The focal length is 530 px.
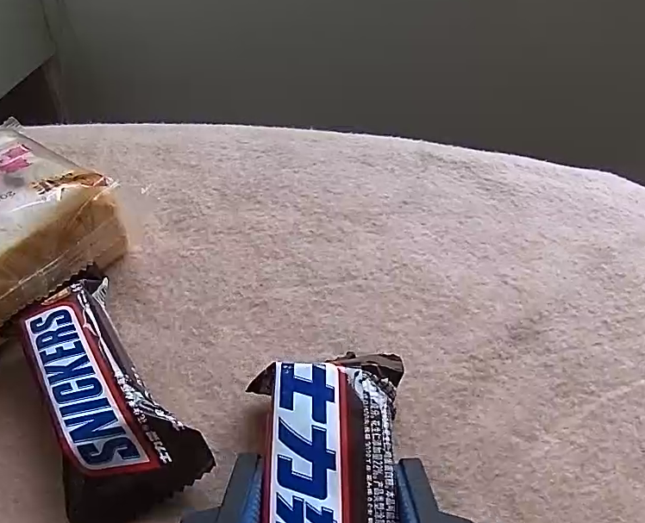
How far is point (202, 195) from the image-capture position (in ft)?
0.673

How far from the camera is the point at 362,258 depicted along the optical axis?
17.7 cm

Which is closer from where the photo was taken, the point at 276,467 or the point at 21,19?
the point at 276,467

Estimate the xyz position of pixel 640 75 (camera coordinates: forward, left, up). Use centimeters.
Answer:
(54.9, -38.9, 24.6)

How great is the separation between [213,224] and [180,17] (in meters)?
0.572

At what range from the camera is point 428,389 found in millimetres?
141

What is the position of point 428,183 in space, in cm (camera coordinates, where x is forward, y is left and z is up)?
(20.5, -4.1, 3.1)

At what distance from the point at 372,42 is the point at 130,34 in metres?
0.338

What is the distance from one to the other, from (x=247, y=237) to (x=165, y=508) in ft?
0.323

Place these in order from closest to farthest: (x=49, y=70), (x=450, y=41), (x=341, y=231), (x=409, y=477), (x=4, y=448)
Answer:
(x=409, y=477), (x=4, y=448), (x=341, y=231), (x=450, y=41), (x=49, y=70)

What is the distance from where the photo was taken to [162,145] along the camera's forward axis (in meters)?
0.234

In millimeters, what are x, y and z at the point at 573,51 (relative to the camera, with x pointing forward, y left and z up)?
(557, -298, 264)

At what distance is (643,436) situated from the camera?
126mm

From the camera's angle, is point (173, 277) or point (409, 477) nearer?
point (409, 477)

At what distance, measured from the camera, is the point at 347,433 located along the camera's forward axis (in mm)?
113

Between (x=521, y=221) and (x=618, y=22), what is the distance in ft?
1.656

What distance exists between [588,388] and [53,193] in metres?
0.173

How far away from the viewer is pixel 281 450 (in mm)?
109

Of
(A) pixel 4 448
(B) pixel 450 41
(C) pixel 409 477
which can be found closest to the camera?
(C) pixel 409 477

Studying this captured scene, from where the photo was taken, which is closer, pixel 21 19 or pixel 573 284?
pixel 573 284

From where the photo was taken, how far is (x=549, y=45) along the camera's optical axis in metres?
0.562

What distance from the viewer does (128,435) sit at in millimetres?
117

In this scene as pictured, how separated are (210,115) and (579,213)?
0.643m
